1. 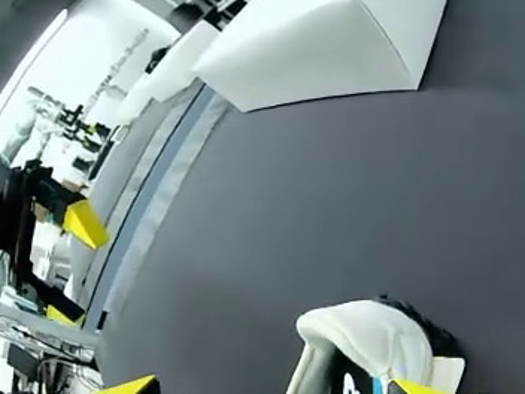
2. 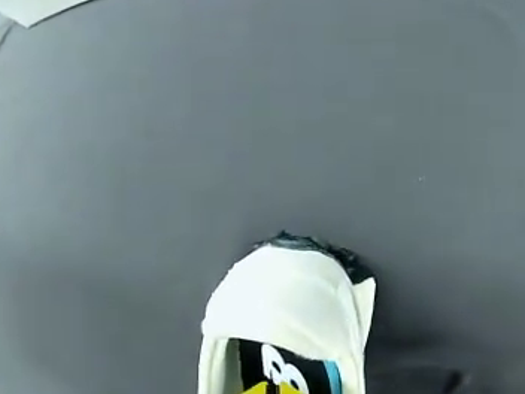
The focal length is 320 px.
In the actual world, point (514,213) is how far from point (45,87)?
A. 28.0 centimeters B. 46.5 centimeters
B
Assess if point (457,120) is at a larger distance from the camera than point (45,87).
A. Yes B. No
B
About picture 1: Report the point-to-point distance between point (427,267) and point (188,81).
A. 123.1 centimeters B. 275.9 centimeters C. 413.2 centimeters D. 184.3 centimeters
A
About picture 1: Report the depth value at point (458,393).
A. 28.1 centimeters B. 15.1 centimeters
B
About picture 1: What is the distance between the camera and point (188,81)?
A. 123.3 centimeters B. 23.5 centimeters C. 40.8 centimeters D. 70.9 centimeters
A
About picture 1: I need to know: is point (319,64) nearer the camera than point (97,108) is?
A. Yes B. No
A
